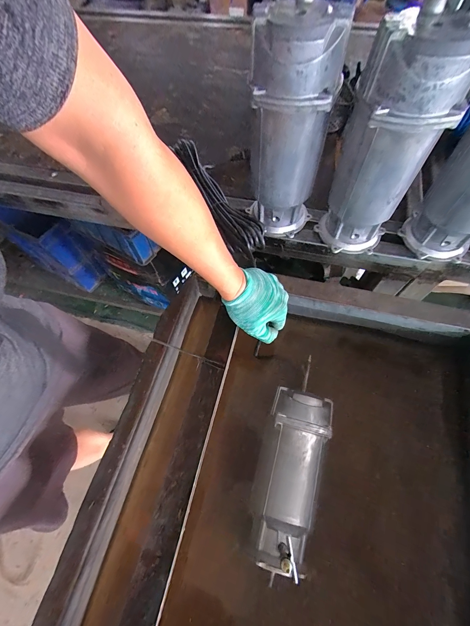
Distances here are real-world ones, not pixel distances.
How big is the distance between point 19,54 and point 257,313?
1.075 ft

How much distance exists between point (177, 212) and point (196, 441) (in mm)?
322

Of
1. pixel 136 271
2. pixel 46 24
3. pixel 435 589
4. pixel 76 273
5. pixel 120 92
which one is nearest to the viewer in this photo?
pixel 46 24

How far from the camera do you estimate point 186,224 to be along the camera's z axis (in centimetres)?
29.6

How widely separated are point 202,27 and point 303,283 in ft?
4.55

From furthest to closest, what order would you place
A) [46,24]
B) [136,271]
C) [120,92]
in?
[136,271]
[120,92]
[46,24]

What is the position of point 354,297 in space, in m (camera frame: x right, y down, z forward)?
(0.227, -0.025, 0.496)

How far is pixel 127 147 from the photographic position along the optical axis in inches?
8.91

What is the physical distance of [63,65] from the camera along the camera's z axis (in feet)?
0.61

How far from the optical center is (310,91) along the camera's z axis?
369mm

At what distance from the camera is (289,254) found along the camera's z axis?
615mm

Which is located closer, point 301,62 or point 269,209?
point 301,62

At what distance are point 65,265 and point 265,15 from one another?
52.50 inches

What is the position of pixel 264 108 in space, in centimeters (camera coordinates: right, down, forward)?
(4.2, -28.5, 39.9)

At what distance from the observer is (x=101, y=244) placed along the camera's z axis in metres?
1.05

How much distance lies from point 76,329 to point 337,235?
0.56 meters

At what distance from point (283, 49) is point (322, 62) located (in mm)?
53

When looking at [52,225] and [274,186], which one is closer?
[274,186]

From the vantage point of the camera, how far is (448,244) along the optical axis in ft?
1.67

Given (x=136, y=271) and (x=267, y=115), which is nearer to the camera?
(x=267, y=115)

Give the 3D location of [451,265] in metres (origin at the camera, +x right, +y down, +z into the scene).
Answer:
(0.434, -0.091, 0.529)

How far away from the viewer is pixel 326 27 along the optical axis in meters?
0.34

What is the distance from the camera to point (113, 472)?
0.37 m
